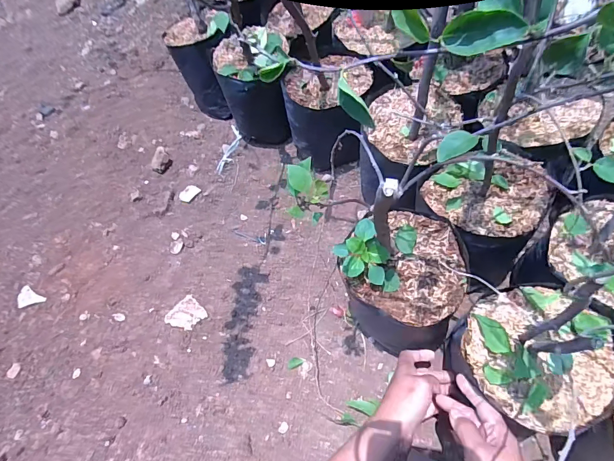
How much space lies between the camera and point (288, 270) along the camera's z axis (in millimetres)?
664

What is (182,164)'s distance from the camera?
81.0cm

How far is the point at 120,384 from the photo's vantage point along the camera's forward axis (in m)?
0.60

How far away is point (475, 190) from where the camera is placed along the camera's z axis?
0.51 metres

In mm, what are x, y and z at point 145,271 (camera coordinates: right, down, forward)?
(-301, 76, 699)

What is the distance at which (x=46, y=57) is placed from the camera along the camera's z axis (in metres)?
1.00

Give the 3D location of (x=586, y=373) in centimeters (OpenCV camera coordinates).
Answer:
(28.9, 14.7, 38.7)

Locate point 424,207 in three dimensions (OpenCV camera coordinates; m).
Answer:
(0.155, -0.031, 0.496)

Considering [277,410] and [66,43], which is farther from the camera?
[66,43]

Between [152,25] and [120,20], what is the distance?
0.326 feet

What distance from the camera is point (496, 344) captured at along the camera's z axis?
40.0 centimetres

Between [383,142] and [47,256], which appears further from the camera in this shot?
[47,256]

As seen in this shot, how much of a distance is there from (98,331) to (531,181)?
0.72 meters

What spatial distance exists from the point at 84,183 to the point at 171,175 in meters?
0.19

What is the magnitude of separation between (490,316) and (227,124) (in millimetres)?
662

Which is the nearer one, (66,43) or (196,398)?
(196,398)

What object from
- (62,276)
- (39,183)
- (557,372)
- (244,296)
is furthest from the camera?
(39,183)

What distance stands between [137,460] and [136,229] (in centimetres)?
39.9

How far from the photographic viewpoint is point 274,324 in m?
0.61

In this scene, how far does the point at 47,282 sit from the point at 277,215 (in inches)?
17.79

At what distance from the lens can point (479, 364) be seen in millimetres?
407

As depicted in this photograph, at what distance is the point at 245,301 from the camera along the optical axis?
64.4 centimetres

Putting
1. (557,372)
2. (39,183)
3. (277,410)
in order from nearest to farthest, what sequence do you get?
(557,372) → (277,410) → (39,183)
